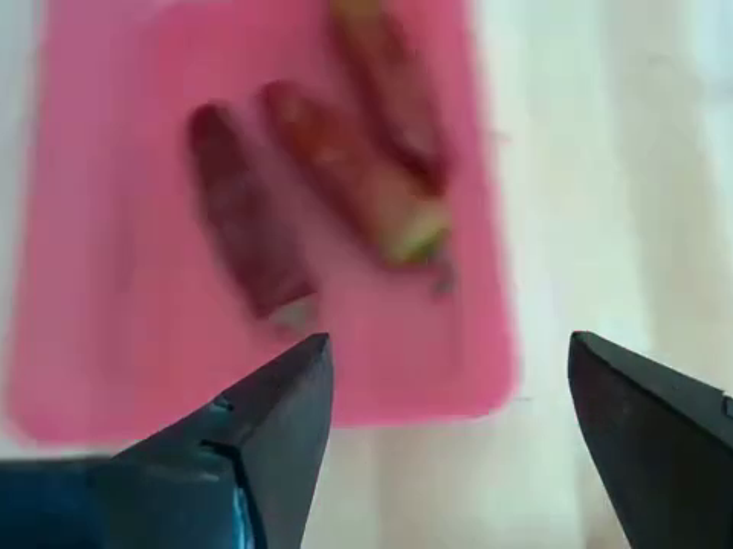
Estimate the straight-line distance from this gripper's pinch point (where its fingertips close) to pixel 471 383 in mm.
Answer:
142

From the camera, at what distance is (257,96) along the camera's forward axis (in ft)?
0.933

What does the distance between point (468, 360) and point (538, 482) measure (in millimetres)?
66

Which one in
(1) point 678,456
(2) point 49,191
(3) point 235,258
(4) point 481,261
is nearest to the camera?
(1) point 678,456

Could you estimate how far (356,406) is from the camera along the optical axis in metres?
0.244

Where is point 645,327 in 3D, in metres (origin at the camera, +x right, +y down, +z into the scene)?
(0.141, 0.027, 0.242)

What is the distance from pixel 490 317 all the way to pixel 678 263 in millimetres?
103

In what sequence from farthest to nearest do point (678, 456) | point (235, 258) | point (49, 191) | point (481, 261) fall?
point (49, 191)
point (481, 261)
point (235, 258)
point (678, 456)

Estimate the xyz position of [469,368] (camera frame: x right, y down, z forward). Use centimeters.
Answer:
(5.1, 4.6, 24.3)

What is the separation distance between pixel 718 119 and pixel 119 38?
0.342 meters

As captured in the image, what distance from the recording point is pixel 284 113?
9.89 inches

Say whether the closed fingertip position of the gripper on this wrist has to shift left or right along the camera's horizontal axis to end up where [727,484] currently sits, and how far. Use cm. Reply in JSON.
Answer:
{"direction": "right", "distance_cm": 2.6}

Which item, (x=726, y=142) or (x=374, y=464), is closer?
(x=374, y=464)

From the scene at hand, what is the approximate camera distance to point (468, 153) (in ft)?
0.877

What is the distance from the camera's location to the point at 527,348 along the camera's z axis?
0.244 m

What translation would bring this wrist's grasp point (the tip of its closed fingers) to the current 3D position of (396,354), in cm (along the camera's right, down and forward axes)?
(-0.3, 2.1, 13.8)

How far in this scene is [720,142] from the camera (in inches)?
10.22

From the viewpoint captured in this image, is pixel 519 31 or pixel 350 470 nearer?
pixel 350 470

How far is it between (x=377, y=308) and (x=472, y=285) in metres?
0.049

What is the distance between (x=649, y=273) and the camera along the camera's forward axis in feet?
0.812

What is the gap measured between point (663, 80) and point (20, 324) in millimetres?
371

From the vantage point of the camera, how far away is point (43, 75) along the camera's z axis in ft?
0.979

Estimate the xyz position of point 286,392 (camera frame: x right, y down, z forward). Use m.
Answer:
(-0.012, 0.018, 0.078)

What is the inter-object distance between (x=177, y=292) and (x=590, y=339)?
218mm

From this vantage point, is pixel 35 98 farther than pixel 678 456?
Yes

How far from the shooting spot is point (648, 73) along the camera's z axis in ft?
0.891

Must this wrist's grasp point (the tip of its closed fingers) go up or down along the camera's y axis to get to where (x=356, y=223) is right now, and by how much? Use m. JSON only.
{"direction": "up", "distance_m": 0.043}
